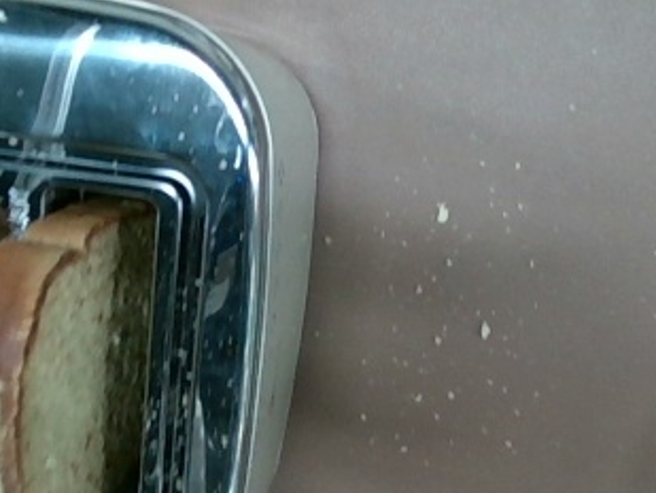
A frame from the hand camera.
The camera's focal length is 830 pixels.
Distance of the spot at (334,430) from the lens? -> approximately 44.9 centimetres
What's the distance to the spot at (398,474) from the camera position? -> approximately 45.1 centimetres
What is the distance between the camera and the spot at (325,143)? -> approximately 42.6 centimetres
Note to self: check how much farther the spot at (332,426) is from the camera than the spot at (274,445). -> approximately 7.1 centimetres
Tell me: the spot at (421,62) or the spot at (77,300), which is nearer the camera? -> the spot at (77,300)
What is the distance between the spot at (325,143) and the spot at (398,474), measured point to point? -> approximately 18.5 centimetres
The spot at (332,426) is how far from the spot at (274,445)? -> approximately 7.6 centimetres
